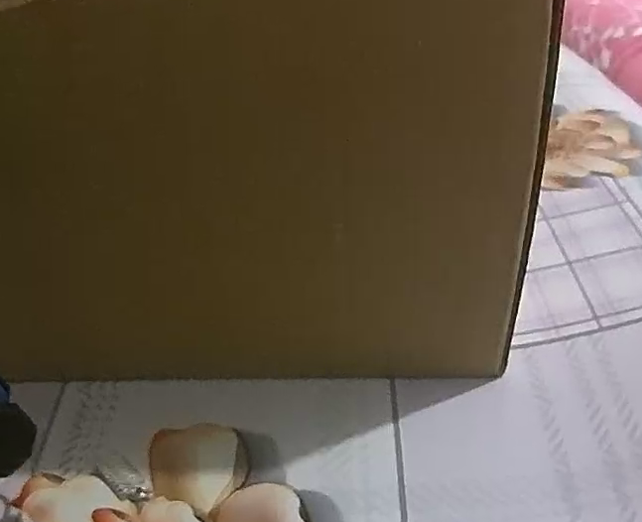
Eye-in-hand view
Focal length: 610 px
The extra depth of the point at <580, 228> over the point at <183, 468> is 6.3 centimetres.
In this image, the depth of the point at <577, 125> is roughly 27.5 centimetres.
The distance between the lens and the point at <640, 27> is 40.0 centimetres.
A string stretched from the point at <577, 125> to the point at <640, 27> would measure 20.8 centimetres.
Looking through the camera, the point at <118, 181> is about 13.2 centimetres away.
The point at <31, 439> sits 12.2 centimetres from the camera.
